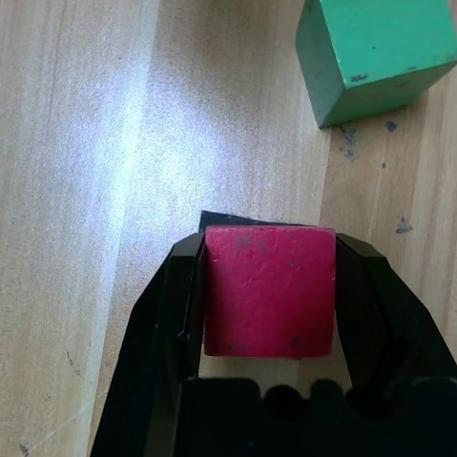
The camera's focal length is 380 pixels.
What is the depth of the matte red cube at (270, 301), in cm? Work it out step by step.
Actual size ≈ 4.1 cm
Edges: (270, 225), (270, 357)
Apparent size = 357 - 225 = 132 px
Distance = focal length · actual size / apparent size = 380 · 4.1 / 132 = 11.8 cm
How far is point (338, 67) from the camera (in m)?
0.122
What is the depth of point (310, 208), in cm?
15.2
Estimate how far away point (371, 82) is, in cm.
12.2
